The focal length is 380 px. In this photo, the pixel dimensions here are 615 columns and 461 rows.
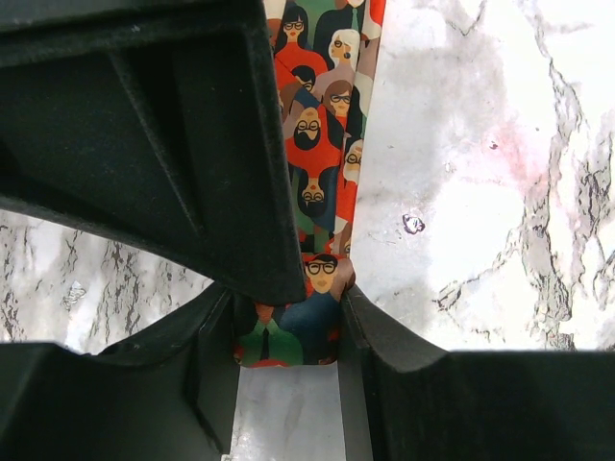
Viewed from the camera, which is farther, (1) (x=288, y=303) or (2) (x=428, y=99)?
(2) (x=428, y=99)

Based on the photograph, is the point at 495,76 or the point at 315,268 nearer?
the point at 315,268

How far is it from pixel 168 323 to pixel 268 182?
0.039 meters

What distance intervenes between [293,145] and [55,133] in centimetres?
8.6

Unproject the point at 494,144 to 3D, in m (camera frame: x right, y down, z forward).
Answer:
(0.079, -0.039, 0.161)

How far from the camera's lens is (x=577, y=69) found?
165 mm

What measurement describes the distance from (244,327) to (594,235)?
15.0cm

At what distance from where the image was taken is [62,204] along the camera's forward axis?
7.8 centimetres

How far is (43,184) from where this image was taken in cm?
7.7

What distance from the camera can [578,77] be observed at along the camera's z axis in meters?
0.165

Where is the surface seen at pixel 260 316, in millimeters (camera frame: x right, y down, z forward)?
(-15, 25, 115)

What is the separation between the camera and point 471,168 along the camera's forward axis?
0.525 feet

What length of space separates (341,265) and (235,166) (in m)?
0.055

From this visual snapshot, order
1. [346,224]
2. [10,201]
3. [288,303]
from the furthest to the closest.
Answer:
[346,224] > [288,303] > [10,201]

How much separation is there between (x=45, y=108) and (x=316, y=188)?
9.1 cm

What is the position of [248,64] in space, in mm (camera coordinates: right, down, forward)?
(-11, -29, 64)

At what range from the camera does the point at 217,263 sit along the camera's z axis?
0.320 feet

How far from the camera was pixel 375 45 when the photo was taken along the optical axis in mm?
159

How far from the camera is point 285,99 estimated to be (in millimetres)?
147

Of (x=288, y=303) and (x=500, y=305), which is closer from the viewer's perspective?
(x=288, y=303)

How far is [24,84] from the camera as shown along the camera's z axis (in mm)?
66

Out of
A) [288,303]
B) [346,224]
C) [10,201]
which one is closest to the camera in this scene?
[10,201]

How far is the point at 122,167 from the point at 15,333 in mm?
119
